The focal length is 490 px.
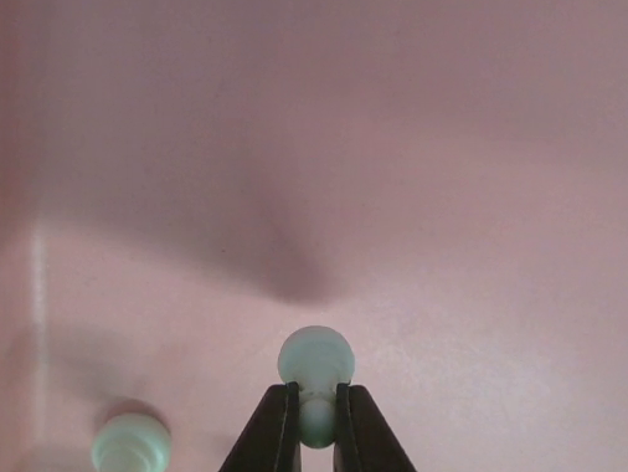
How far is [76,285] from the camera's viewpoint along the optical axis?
111 millimetres

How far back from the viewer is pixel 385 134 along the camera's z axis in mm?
100

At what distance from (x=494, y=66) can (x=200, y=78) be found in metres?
0.058

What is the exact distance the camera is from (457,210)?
106 mm

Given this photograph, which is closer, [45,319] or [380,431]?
[380,431]

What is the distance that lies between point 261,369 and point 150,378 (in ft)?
0.091

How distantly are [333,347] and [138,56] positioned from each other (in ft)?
0.225

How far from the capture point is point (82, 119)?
0.321ft

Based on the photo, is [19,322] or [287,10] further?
[19,322]

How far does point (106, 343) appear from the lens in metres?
0.117

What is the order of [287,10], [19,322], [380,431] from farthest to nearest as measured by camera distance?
[19,322], [287,10], [380,431]

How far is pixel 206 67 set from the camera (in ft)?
0.311

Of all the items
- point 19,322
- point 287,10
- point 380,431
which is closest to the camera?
point 380,431

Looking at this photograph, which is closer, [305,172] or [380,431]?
[380,431]

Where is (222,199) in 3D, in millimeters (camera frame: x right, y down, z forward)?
(-20, -8, 105)

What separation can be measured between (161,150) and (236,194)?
1.8 cm

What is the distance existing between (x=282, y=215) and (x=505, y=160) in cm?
4.9

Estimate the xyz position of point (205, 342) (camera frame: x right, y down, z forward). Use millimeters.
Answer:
(-26, 26, 117)

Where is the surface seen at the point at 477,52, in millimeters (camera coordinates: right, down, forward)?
(32, -36, 95)

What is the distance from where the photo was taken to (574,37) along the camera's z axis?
9.4 centimetres

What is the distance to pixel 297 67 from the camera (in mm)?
95

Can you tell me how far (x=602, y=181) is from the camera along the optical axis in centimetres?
10.5

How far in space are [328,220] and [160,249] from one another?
38 millimetres
